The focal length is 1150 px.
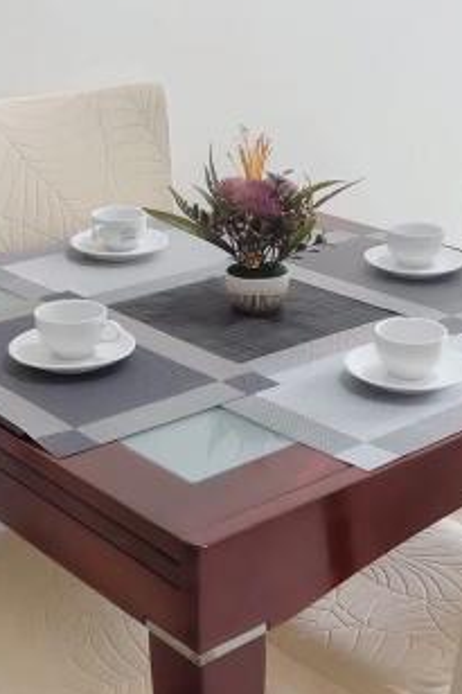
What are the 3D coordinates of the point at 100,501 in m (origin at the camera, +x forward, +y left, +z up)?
(1.16, 0.13, -0.16)

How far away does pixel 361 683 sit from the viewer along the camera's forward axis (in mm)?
1342

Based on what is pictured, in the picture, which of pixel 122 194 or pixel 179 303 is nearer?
pixel 179 303

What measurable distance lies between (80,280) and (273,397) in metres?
0.52

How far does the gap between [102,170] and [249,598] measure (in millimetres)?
1199

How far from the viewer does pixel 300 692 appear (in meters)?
1.39

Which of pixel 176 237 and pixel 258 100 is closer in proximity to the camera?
pixel 176 237

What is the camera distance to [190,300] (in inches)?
67.3

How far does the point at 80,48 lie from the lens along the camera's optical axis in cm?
215

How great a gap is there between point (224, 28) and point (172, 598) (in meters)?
1.53

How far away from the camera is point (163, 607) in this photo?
3.67 feet

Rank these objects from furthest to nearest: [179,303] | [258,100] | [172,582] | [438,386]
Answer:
[258,100]
[179,303]
[438,386]
[172,582]

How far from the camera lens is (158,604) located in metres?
1.12

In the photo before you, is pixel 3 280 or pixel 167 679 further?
pixel 3 280

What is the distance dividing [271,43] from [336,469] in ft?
4.79

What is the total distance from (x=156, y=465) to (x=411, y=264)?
77 cm

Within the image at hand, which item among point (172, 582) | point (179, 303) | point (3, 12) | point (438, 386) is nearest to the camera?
point (172, 582)

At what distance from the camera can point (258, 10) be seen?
7.87ft

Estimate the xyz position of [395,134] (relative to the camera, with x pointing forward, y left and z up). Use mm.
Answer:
(2773, -393, 504)

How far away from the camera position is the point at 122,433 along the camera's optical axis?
128 cm

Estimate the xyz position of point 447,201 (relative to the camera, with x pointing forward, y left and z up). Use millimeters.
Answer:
(2947, -552, 367)

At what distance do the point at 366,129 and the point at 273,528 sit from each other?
175 centimetres

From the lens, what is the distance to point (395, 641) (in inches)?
55.5
